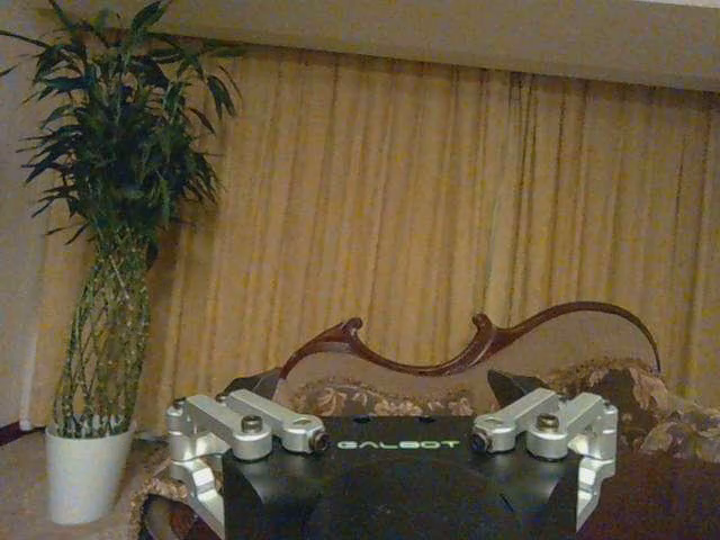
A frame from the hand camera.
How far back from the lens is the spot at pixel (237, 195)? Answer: 248.8 cm
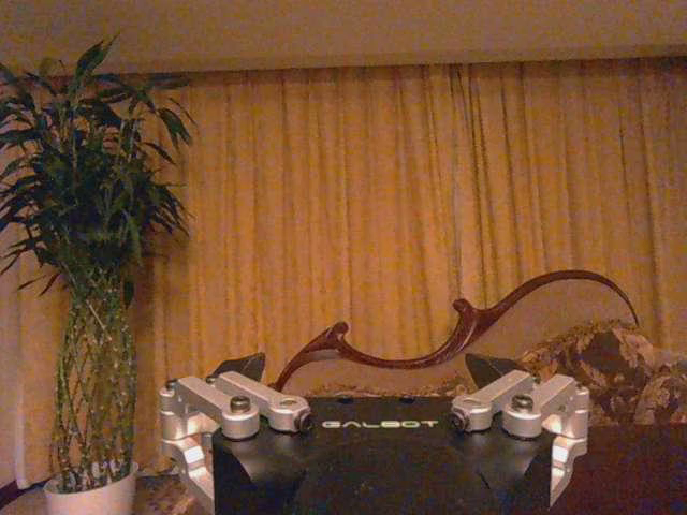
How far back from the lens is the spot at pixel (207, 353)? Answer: 238.1 cm
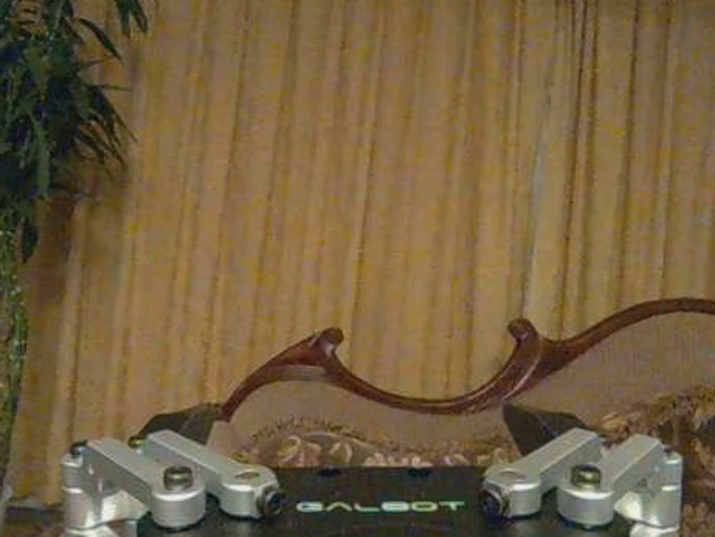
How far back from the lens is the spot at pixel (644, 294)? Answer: 232.4 cm
